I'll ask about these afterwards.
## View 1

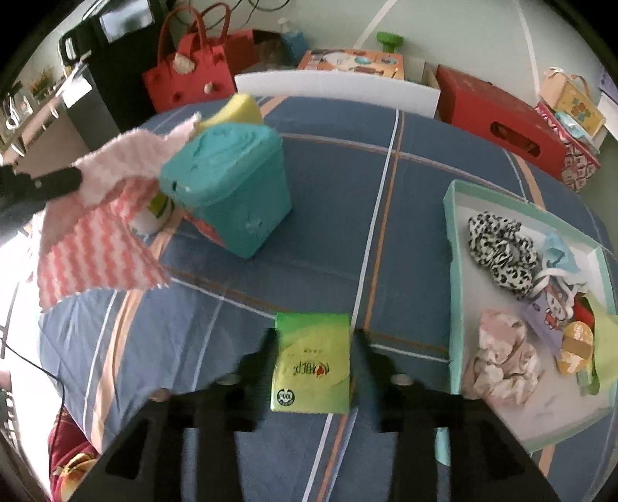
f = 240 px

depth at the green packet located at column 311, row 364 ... 0.116 m
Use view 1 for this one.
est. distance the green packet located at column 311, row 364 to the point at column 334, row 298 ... 0.067 m
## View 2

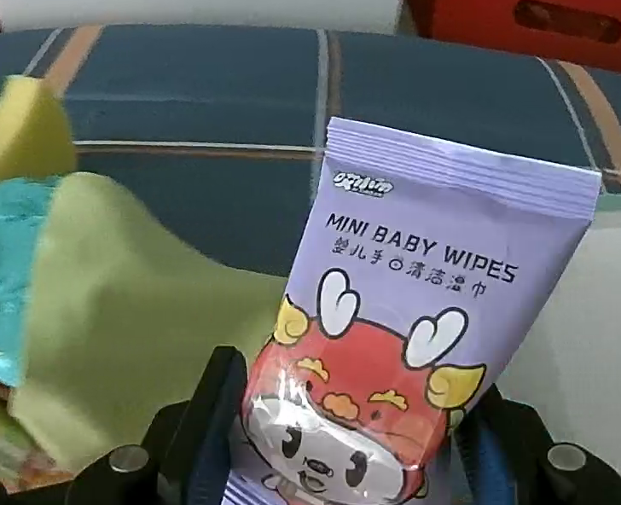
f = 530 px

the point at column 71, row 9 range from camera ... 0.420 m
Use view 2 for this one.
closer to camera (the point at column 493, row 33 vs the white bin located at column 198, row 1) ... The white bin located at column 198, row 1
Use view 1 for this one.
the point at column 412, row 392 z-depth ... 0.069 m
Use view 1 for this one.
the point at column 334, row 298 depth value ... 0.174 m
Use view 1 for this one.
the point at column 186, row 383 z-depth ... 0.150 m
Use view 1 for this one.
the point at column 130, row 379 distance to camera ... 0.150 m
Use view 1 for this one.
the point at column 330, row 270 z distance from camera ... 0.184 m
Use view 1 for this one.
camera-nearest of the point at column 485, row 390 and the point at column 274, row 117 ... The point at column 485, row 390
